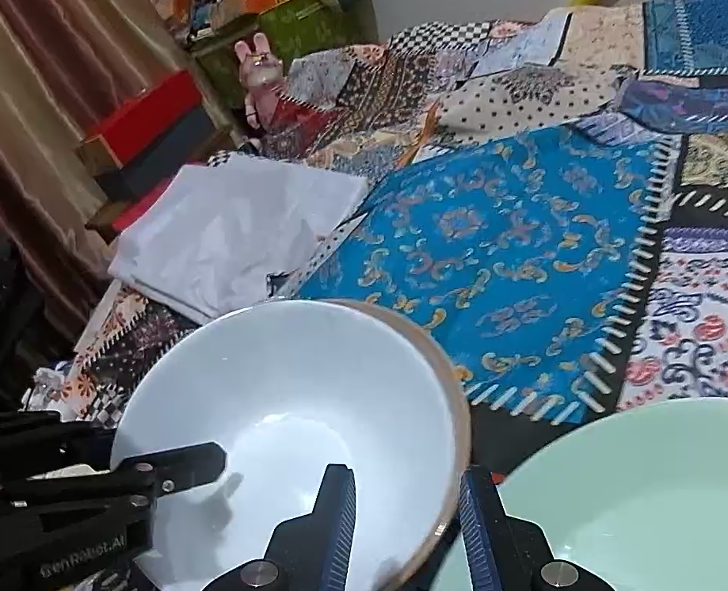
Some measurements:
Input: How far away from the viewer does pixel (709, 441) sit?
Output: Its depth is about 13.9 centimeters.
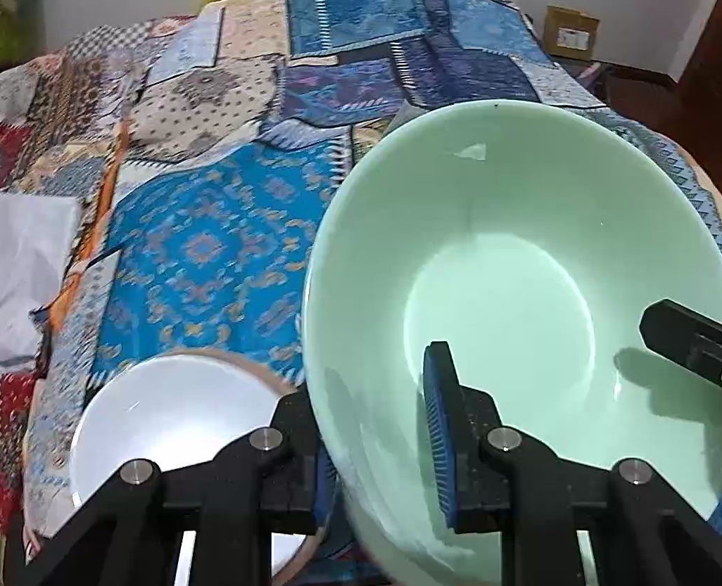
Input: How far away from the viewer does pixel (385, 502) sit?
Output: Its depth is about 8.9 centimeters.
